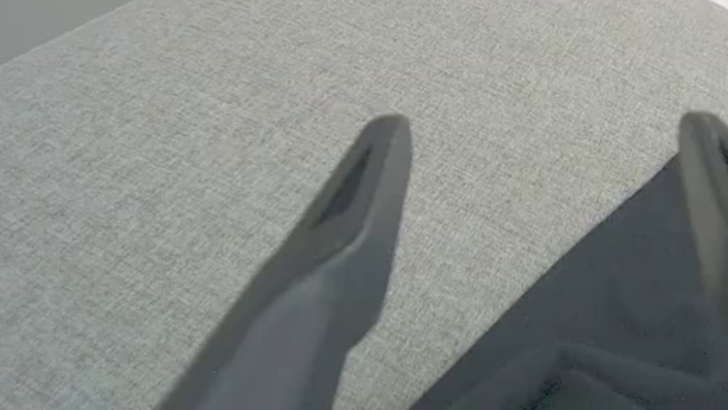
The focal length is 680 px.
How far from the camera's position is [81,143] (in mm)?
252

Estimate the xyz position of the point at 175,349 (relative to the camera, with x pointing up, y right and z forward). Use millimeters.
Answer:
(-37, -48, 205)

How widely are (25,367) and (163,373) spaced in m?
0.03

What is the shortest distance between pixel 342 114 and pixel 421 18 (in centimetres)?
8.1

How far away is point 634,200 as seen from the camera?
25.5cm

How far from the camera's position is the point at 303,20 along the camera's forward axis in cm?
31.2

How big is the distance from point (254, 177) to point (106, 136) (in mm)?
52

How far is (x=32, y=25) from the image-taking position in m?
0.84

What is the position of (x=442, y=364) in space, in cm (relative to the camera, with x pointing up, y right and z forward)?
(-4.6, 2.3, 20.7)

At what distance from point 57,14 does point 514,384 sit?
80.8 centimetres

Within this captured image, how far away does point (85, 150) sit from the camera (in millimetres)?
249

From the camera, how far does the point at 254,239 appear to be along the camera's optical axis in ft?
0.75

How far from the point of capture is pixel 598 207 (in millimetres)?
251

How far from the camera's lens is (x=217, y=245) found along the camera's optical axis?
0.23m

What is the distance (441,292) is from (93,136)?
0.423ft

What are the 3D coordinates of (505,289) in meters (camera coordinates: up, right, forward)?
(-0.028, 0.046, 0.225)

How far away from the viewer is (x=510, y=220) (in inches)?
9.60
